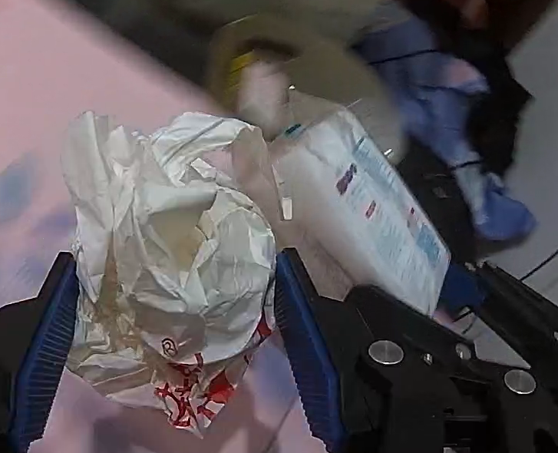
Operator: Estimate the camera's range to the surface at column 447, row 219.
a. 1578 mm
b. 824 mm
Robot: b. 824 mm
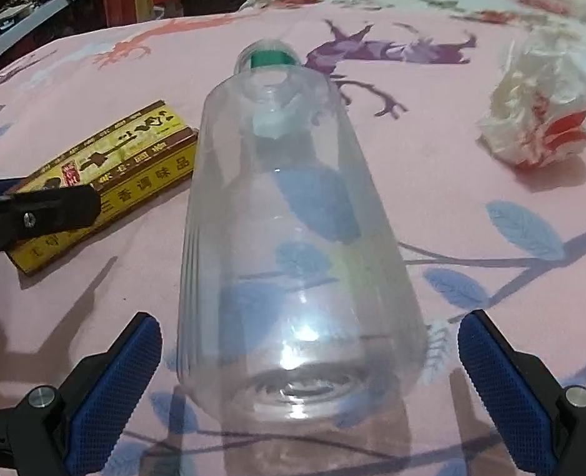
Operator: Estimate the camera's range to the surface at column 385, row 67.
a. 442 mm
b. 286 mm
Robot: b. 286 mm
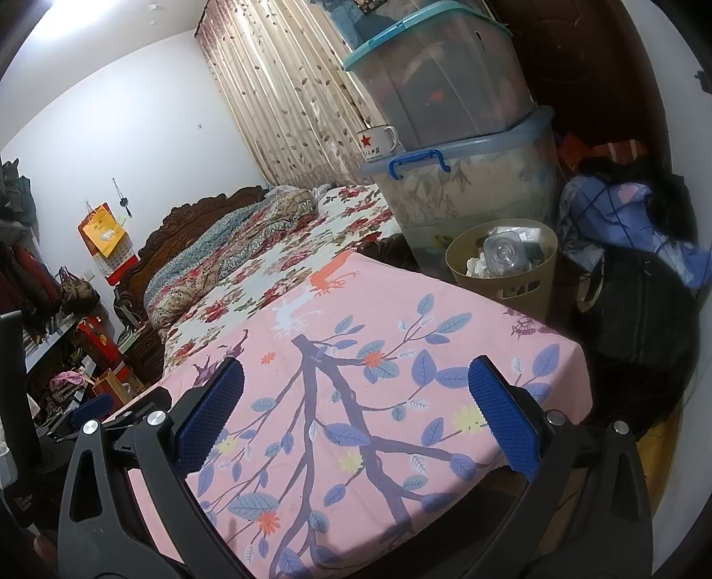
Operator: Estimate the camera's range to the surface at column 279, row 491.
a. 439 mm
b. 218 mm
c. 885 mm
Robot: b. 218 mm
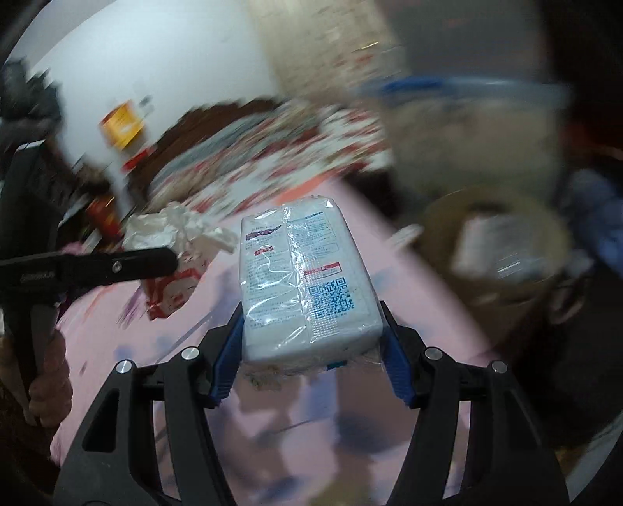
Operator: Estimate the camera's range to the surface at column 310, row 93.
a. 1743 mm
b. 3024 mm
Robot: a. 1743 mm
